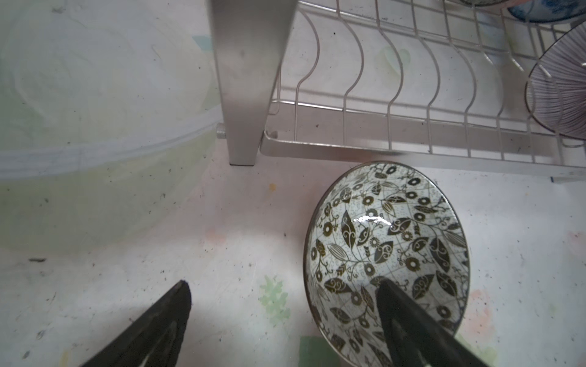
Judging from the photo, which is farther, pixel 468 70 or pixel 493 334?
pixel 468 70

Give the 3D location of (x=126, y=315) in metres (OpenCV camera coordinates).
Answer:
(-0.109, 0.089, 0.141)

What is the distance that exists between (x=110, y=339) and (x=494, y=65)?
1.511ft

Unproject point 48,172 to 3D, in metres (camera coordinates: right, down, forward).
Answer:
(-0.167, -0.003, 0.145)

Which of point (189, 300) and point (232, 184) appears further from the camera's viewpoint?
point (232, 184)

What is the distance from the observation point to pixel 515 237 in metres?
0.226

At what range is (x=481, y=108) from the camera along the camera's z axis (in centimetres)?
24.3

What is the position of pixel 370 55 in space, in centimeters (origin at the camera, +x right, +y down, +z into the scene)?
(9.0, -12.0, 21.8)

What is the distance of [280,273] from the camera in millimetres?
166

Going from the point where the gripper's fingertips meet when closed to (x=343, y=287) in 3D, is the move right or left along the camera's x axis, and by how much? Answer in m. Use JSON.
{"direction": "right", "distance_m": 0.047}

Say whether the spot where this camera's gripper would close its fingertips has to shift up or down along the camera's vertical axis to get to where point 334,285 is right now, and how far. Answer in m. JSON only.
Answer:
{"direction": "down", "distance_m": 0.028}

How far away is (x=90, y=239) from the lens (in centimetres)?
14.3

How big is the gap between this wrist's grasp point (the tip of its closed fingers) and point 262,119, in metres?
0.077

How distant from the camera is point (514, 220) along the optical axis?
229 millimetres

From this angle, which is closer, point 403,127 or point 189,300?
point 189,300

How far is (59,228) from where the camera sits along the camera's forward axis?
0.141 m

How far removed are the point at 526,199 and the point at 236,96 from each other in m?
0.342

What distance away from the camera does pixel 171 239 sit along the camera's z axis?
0.153 metres

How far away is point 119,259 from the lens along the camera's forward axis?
5.69 inches

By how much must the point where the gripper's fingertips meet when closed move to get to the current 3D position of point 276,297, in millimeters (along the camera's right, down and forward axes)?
(-6, 38, 69)

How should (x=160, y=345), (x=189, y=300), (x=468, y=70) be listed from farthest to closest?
(x=468, y=70), (x=189, y=300), (x=160, y=345)

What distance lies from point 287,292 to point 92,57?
23.3 cm

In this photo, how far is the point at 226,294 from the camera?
15.5 cm

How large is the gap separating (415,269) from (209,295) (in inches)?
6.29

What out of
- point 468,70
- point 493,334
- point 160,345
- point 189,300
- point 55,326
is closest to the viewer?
point 160,345

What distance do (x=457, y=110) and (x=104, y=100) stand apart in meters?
0.346

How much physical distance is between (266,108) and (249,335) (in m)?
0.156
